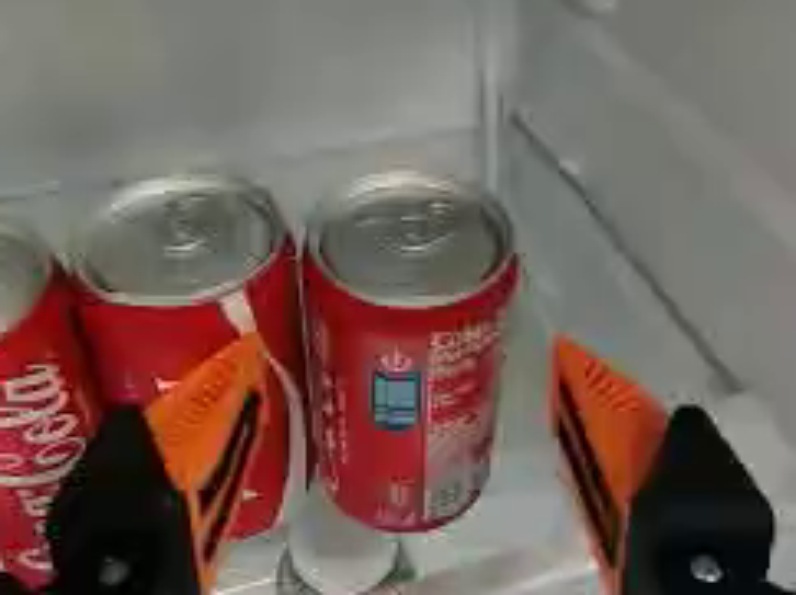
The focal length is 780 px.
1. How wide is the upright red can at pixel <412, 353>, for grasping purposes? Answer in millimetres. Answer in JSON.
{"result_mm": 51}
2. How long is the upright red can at pixel <412, 353> in reality? Answer in millimetres. Answer in JSON.
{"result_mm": 111}
